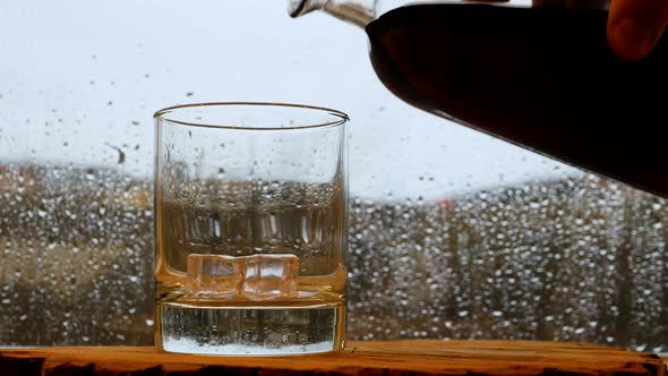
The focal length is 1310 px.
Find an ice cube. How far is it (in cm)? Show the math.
Location: (271, 276)
Endpoints: (241, 285), (298, 271)
Apparent size = sqrt((298 - 241)^2 + (285 - 271)^2) = 59 px
True size: about 2.4 cm
Depth = focal length * true size / apparent size = 1310 * 2.4 / 59 = 53.3 cm
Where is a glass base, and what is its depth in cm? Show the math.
Location: (249, 330)
Endpoints: (159, 330), (342, 330)
Apparent size = 342 - 159 = 183 px
True size: about 7.3 cm
Depth = focal length * true size / apparent size = 1310 * 7.3 / 183 = 52.3 cm
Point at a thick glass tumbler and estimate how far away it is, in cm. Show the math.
Location: (250, 228)
Endpoints: (250, 103), (250, 352)
Apparent size = 352 - 103 = 249 px
True size: about 10.2 cm
Depth = focal length * true size / apparent size = 1310 * 10.2 / 249 = 53.7 cm
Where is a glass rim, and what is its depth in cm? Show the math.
Location: (280, 104)
Endpoints: (153, 116), (348, 118)
Apparent size = sqrt((348 - 153)^2 + (118 - 116)^2) = 195 px
True size: about 8.2 cm
Depth = focal length * true size / apparent size = 1310 * 8.2 / 195 = 55.1 cm
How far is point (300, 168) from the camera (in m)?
0.540
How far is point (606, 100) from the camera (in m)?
0.520
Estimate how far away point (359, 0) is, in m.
0.566
